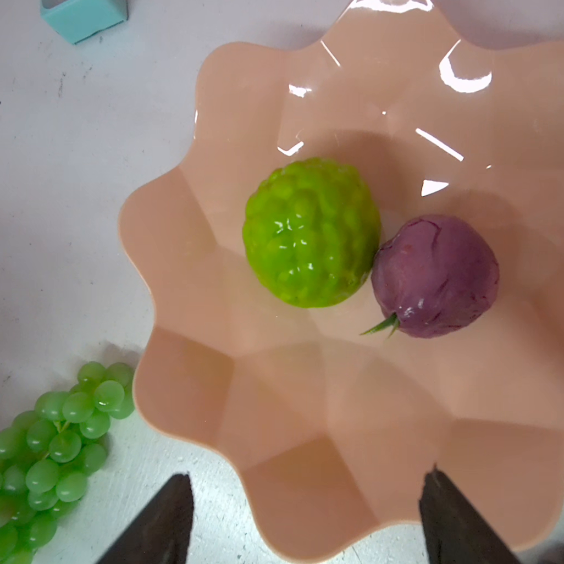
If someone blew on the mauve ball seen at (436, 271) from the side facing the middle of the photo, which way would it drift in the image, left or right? Right.
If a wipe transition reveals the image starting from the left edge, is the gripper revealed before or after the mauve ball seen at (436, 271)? Before.
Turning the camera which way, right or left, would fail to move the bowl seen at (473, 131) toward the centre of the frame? Left.
